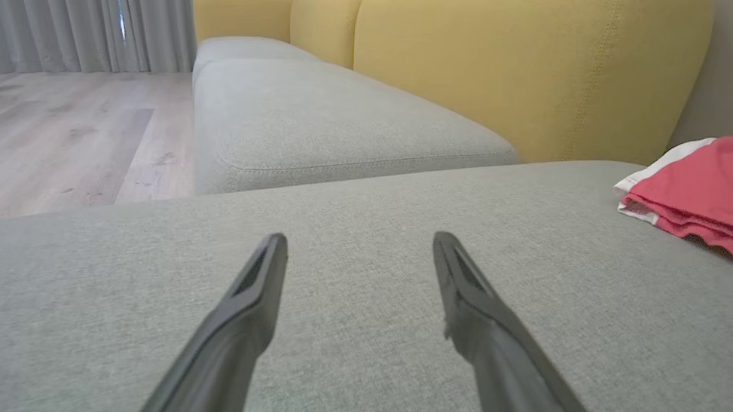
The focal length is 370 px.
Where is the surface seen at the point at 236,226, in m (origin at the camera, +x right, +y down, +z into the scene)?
(-0.096, 0.015, 0.270)

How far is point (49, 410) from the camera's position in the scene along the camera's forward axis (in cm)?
13.4

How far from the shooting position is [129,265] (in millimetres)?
218

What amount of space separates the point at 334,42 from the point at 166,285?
1659 mm

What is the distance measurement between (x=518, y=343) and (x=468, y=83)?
89.5 centimetres

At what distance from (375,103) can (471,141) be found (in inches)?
9.45

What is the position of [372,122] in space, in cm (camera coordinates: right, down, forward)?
(1.0, -14.7, 65.1)

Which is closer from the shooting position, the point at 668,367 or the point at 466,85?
the point at 668,367

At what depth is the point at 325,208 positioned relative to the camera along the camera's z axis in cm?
30.7

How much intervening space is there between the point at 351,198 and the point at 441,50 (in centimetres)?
78.8

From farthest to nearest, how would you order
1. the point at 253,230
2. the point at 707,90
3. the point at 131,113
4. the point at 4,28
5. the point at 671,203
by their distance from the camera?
1. the point at 4,28
2. the point at 131,113
3. the point at 707,90
4. the point at 671,203
5. the point at 253,230

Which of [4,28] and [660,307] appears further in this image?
[4,28]

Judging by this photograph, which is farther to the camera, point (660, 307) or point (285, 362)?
point (660, 307)

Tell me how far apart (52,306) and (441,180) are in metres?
0.339

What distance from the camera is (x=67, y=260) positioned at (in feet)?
0.720

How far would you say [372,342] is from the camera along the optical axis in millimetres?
177

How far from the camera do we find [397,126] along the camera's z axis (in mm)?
649

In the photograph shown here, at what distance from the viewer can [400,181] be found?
392 mm

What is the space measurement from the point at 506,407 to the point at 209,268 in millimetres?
195

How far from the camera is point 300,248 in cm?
24.5

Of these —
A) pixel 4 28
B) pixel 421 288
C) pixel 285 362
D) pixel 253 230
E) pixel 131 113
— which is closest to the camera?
pixel 285 362

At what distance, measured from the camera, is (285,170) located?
51.5 centimetres

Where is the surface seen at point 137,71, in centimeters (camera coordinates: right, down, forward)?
(-185.9, -109.1, 293.0)
